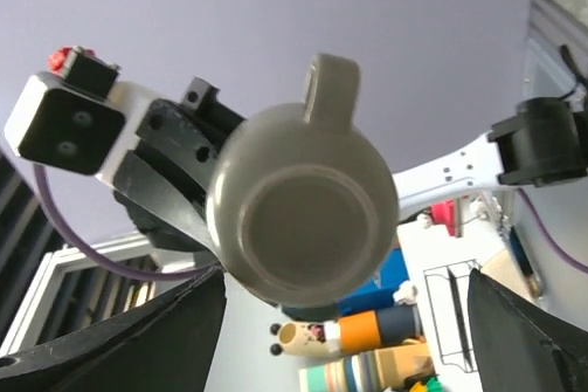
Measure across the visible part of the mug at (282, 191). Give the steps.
Actual span ~ 5.7 cm
Edges: (206, 215), (383, 161)
Apparent span = sqrt((383 - 206)**2 + (215 - 161)**2) = 185 px
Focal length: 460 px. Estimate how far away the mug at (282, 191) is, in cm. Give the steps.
Distance = focal length * actual span / apparent span = 460 * 5.7 / 185 = 14.2 cm
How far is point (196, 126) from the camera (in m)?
0.22
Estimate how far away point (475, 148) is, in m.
0.50
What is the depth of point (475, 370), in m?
1.94
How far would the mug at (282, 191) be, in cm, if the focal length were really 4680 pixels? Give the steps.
Distance = focal length * actual span / apparent span = 4680 * 5.7 / 185 = 144.2 cm
